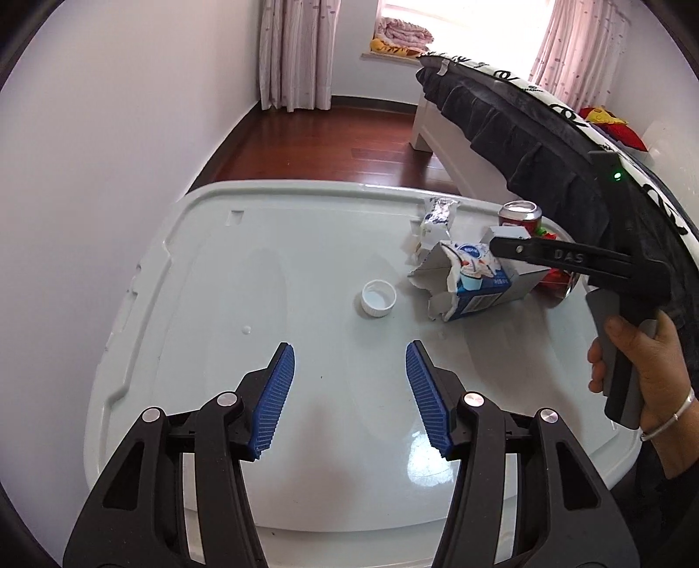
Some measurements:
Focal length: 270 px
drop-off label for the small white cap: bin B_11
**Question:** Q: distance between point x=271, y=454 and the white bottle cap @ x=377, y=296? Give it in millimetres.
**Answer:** 169 mm

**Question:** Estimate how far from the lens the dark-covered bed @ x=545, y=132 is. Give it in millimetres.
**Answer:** 410 mm

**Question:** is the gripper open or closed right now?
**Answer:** it's open, with a wide gap between the two blue-padded fingers.

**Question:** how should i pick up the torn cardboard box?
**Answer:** gently, so it doesn't crush or tear more

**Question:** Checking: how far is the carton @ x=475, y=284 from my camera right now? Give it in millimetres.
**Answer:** 216 mm

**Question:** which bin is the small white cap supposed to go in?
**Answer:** it should go in bin B_11.

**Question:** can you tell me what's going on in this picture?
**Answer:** a gripper is held over a pale table with a small white cap, some boxes and a can on it, while a person's hand holds a black device on the right and a bed sits behind.

